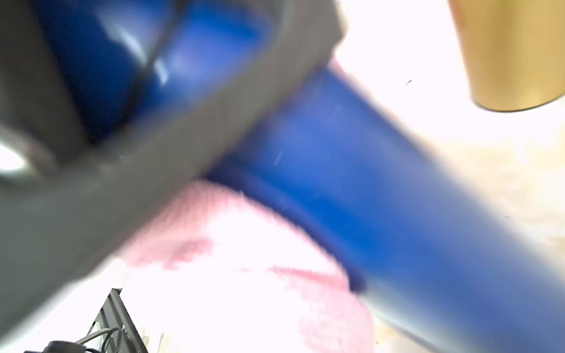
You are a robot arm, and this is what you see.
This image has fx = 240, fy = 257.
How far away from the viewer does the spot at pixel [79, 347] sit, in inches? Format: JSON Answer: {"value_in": 11.4}
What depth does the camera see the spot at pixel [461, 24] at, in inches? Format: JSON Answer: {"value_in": 7.0}
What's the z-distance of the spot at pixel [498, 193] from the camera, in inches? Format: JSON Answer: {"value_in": 7.7}
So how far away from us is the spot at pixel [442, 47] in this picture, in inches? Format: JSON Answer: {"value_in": 11.9}
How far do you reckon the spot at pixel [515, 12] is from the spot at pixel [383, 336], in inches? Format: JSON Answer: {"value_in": 8.7}
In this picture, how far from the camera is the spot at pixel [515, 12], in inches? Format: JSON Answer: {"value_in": 6.2}
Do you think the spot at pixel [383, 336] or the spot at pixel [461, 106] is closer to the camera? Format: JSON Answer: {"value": "spot at pixel [383, 336]"}
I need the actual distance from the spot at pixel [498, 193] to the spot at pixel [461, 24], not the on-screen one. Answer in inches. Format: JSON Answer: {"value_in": 4.6}
